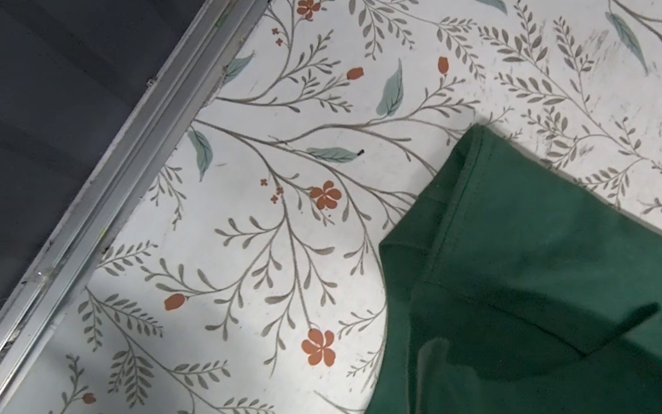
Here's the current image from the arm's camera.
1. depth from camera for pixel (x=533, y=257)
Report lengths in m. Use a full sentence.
The z-distance from the camera to pixel (x=533, y=257) is 0.198 m.
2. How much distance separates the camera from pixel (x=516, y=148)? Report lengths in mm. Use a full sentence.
Relative to the camera, pixel (x=516, y=148) sits at a depth of 220 mm.
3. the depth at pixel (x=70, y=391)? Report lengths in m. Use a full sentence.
From the lens, pixel (x=70, y=391) is about 0.239 m away.
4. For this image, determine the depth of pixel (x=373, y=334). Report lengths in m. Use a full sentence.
Pixel (x=373, y=334) is at a depth of 0.212 m.
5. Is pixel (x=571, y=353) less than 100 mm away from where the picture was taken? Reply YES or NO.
NO
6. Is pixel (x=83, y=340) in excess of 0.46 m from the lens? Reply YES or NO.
NO
